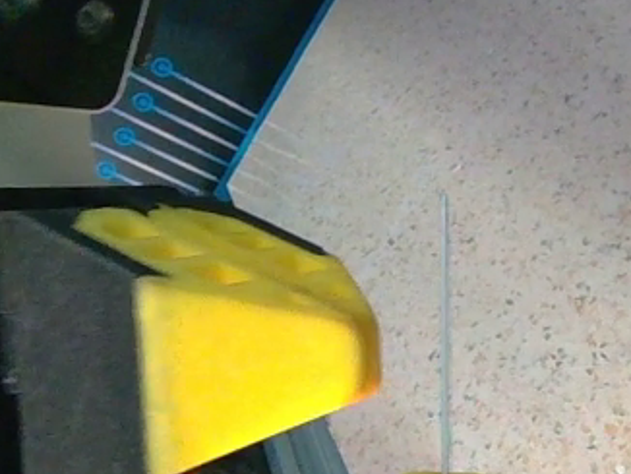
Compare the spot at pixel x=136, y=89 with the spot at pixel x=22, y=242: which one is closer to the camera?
Between the spot at pixel x=136, y=89 and the spot at pixel x=22, y=242, the one that comes first in depth is the spot at pixel x=22, y=242.
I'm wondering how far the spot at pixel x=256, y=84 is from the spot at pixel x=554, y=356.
The straight-line distance between the spot at pixel x=554, y=356 and the spot at pixel x=256, y=84 is 0.528 meters.
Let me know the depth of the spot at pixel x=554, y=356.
The spot at pixel x=554, y=356 has a depth from the camera of 0.259 meters.
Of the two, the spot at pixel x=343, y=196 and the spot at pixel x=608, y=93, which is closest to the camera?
Of the spot at pixel x=608, y=93 and the spot at pixel x=343, y=196, the one nearer the lens is the spot at pixel x=608, y=93.
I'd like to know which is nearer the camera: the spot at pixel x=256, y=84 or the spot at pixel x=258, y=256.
In the depth comparison of the spot at pixel x=256, y=84 and the spot at pixel x=258, y=256, the closer one is the spot at pixel x=258, y=256.
